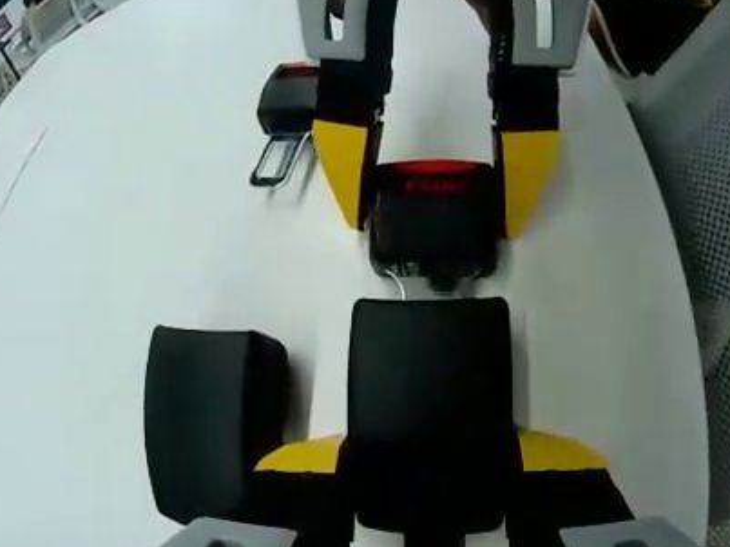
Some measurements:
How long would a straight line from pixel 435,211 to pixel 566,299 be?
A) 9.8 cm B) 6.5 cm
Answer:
B
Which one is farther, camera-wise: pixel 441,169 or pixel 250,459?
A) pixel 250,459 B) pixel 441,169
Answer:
B
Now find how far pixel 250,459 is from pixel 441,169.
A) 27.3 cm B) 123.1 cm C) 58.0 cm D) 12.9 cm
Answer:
D
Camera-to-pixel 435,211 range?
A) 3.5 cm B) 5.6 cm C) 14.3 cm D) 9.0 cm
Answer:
C
